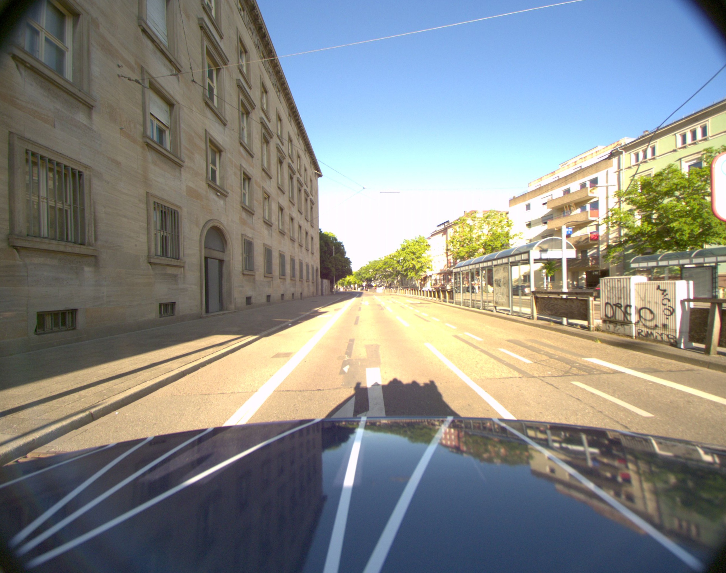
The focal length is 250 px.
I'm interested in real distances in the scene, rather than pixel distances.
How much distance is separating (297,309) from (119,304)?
10.8 meters

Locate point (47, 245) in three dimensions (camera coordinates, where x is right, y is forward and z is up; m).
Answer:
(-7.46, 6.00, 1.04)

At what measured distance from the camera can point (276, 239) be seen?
2146cm

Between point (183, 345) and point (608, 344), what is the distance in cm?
1103

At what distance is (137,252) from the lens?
8336 millimetres

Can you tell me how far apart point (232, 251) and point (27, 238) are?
8.48 meters

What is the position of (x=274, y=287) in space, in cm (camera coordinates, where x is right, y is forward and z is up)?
(-729, 2064, 16)

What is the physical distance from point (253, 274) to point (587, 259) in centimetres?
3603

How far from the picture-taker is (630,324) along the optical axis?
589 centimetres

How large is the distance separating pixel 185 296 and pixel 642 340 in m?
14.4

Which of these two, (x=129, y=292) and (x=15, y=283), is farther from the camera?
(x=129, y=292)

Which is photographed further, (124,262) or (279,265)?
(279,265)

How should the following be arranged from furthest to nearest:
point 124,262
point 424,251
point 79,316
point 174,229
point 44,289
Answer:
point 424,251 > point 174,229 > point 124,262 > point 79,316 > point 44,289

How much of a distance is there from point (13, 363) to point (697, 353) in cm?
1410

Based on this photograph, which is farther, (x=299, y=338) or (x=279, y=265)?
(x=279, y=265)

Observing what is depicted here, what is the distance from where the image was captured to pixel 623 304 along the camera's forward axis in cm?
603

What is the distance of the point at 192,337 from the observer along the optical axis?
825 cm

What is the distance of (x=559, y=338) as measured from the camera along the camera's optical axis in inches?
286

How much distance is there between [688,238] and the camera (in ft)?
67.4

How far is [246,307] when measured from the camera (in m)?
15.7

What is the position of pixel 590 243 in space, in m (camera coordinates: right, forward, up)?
(26.73, 30.16, 5.46)

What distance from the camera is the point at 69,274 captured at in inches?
253

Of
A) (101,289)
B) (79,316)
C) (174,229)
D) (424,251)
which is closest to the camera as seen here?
(79,316)
